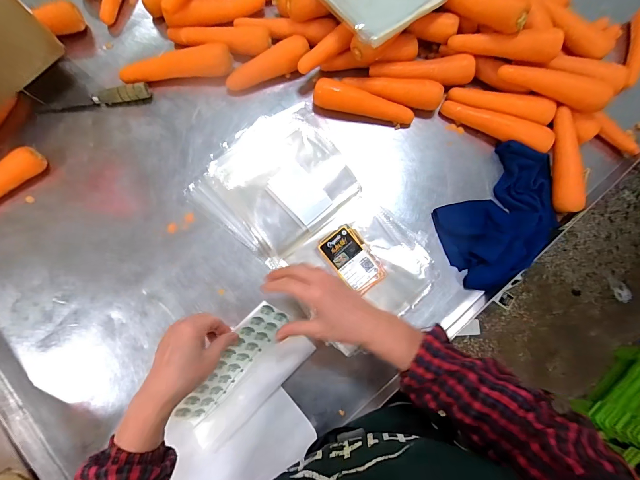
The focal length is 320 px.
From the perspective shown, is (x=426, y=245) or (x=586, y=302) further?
(x=586, y=302)

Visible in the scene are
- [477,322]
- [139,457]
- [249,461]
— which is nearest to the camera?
[139,457]

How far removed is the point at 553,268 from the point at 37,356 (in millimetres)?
1972

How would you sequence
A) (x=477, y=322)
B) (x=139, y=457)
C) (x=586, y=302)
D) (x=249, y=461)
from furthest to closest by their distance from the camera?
(x=586, y=302)
(x=477, y=322)
(x=249, y=461)
(x=139, y=457)

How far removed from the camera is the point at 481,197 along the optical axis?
23.29 inches

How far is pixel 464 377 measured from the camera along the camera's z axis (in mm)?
335

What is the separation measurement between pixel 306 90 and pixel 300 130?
4.20 inches

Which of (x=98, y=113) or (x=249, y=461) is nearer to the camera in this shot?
(x=249, y=461)

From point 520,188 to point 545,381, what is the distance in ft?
4.412

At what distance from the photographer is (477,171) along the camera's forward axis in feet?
1.940

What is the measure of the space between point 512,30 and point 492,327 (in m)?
1.307

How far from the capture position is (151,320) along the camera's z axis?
1.744 ft

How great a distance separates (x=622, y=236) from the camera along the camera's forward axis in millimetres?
1884

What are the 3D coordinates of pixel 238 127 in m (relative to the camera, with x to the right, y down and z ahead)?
(-0.151, -0.210, 0.587)

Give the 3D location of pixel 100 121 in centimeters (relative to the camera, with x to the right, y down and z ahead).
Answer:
(-40.0, -21.7, 57.6)

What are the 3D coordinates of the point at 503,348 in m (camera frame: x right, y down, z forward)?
(0.848, 0.502, 1.464)

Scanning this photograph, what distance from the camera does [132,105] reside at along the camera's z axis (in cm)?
58.7

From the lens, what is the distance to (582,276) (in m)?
1.750

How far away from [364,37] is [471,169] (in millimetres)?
303

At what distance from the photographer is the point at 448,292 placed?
0.550 m

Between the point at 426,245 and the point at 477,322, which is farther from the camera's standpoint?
the point at 477,322

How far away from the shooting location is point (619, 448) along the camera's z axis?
125.6cm

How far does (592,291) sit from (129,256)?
2.240 meters
